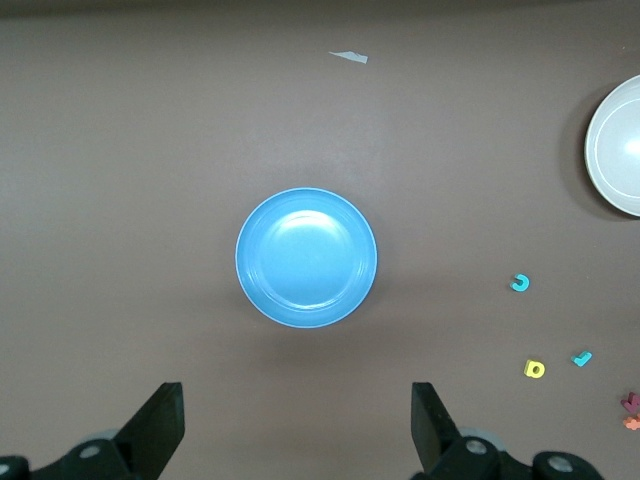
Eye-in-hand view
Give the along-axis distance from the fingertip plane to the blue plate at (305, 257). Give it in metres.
Approximately 0.398 m.
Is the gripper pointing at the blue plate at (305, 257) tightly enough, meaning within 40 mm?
yep
